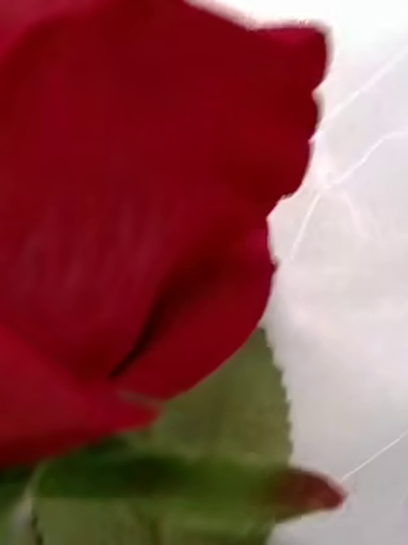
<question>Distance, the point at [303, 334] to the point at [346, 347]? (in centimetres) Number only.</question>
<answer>0.7</answer>
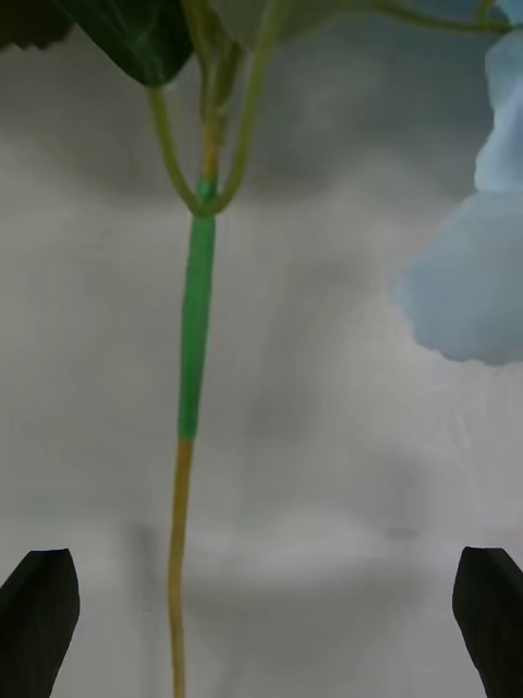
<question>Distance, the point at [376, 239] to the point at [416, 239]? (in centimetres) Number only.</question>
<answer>0.9</answer>
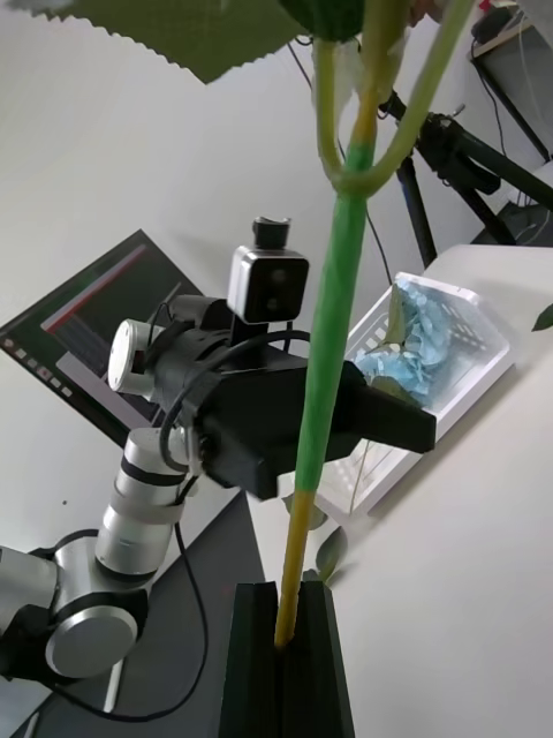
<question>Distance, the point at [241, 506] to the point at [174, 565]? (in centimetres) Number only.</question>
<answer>64.7</answer>
